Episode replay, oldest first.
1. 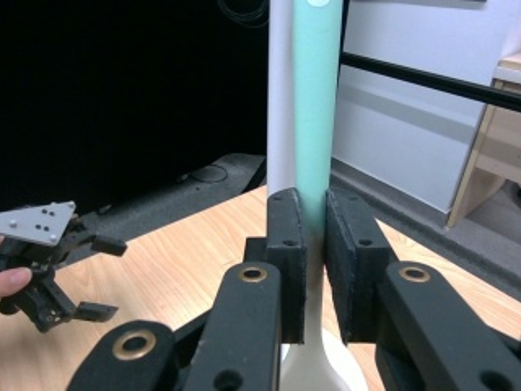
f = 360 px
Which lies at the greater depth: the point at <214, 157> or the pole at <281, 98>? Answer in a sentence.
Looking at the point at <214, 157> and the pole at <281, 98>, the one further back is the point at <214, 157>.

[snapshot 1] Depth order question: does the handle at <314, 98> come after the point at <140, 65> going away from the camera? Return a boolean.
False

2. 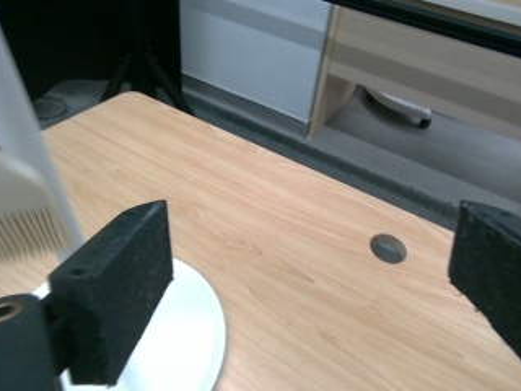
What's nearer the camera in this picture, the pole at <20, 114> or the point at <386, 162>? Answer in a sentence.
Of the pole at <20, 114> and the point at <386, 162>, the one in front from the camera's view is the pole at <20, 114>.

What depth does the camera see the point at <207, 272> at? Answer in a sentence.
The distance from the camera to the point at <207, 272> is 1.4 feet.

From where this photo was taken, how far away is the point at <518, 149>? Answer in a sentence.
The camera is separated from the point at <518, 149> by 5.6 feet.

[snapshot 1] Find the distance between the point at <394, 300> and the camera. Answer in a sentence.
The image puts the point at <394, 300> at a depth of 0.2 feet.

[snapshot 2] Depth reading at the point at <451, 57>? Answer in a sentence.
Relative to the camera, the point at <451, 57> sits at a depth of 3.8 feet.

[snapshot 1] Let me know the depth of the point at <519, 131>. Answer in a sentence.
The z-distance from the camera to the point at <519, 131> is 3.9 feet.

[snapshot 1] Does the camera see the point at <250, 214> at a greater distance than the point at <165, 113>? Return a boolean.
False

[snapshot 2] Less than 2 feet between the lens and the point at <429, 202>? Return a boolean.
False

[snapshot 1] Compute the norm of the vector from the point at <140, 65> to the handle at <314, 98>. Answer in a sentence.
A straight line from the point at <140, 65> to the handle at <314, 98> would be 5.1 feet long.

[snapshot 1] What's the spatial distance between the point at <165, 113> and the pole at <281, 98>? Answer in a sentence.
The distance separating the point at <165, 113> and the pole at <281, 98> is roughly 5.0 feet.

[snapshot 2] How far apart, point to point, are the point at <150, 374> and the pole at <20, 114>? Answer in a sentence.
The distance from the point at <150, 374> to the pole at <20, 114> is 0.8 feet.

